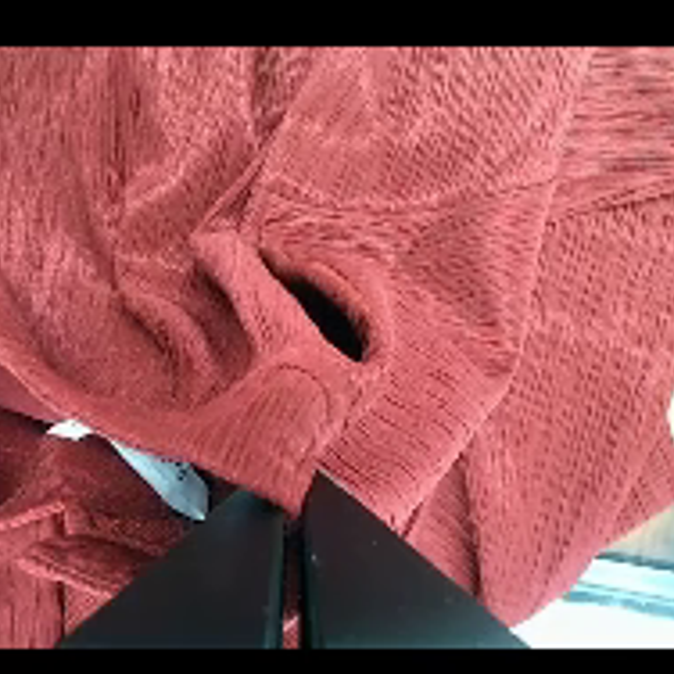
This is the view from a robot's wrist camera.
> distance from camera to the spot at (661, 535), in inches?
14.4
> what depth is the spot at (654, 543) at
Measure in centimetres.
36.7
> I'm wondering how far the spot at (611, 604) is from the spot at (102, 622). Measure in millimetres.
299
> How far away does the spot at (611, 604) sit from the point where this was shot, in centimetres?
37.3
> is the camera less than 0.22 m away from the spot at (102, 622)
Yes
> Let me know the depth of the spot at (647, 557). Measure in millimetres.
368
